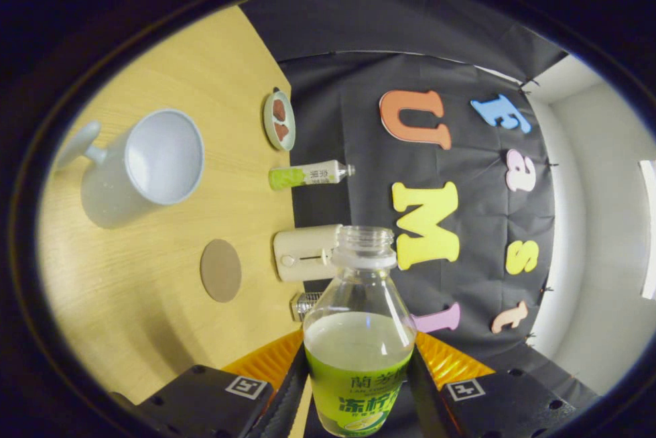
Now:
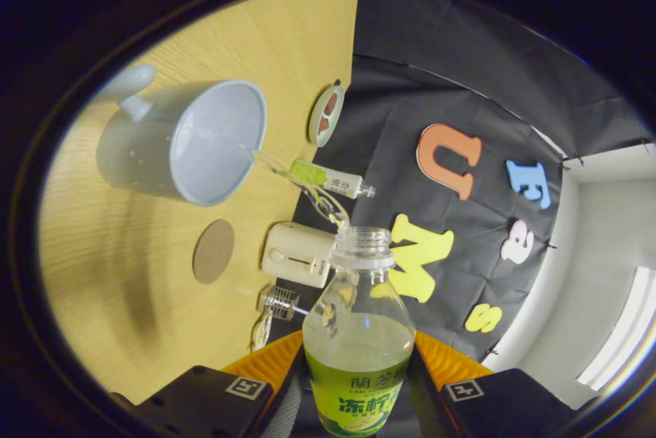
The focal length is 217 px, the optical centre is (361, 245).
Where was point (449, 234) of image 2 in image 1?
[450, 185]
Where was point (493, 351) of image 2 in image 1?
[547, 288]
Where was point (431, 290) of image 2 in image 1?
[457, 245]
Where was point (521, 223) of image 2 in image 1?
[513, 152]
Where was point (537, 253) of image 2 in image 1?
[542, 175]
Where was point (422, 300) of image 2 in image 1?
[452, 258]
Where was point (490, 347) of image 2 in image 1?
[542, 285]
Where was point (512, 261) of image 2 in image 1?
[523, 190]
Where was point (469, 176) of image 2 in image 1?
[442, 127]
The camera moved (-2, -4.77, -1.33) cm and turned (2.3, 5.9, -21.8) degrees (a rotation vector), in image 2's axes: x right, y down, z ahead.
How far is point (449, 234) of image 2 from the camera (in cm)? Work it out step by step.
In image 1: (450, 185)
Lens distortion: too large to triangulate
Estimated depth ≈ 85.2 cm
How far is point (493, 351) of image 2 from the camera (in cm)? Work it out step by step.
In image 1: (547, 288)
Lens distortion: too large to triangulate
Estimated depth ≈ 111.0 cm
